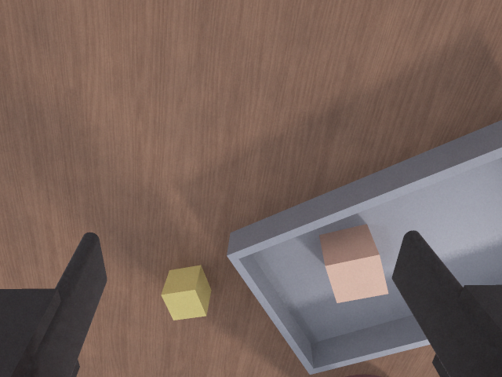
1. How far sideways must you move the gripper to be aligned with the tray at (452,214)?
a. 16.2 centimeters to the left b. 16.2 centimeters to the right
b
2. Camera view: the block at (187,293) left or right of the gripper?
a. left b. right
a
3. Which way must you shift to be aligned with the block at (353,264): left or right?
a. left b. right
b
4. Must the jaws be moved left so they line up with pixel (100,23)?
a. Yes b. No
a
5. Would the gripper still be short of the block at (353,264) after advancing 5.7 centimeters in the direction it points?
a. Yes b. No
a
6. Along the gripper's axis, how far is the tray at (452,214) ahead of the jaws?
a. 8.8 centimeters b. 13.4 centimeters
b
